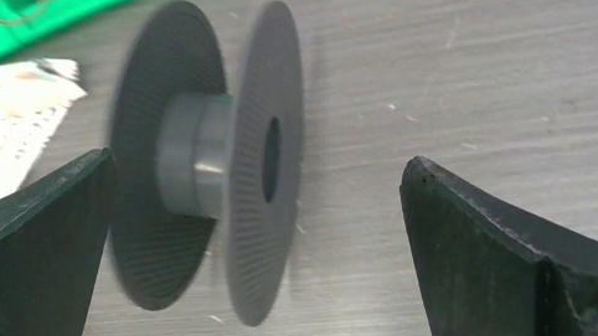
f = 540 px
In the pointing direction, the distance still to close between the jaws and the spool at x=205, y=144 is 4.0 in.
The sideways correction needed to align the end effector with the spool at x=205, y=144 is 1.3 in to the left.
